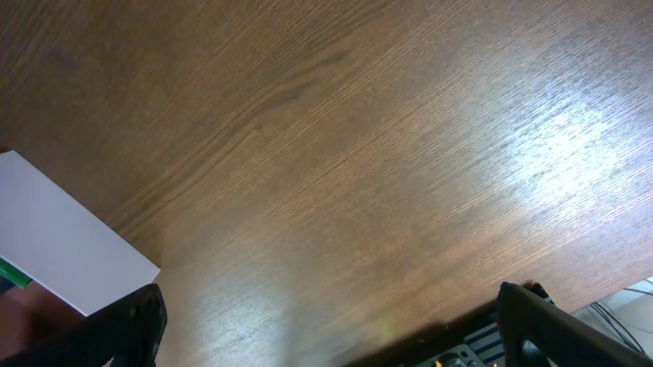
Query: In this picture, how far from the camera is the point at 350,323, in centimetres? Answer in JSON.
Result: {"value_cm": 40}
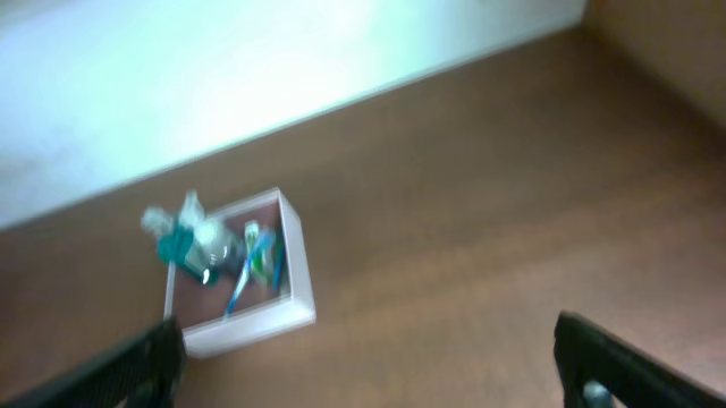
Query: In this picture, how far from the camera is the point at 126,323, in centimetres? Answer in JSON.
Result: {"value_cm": 64}
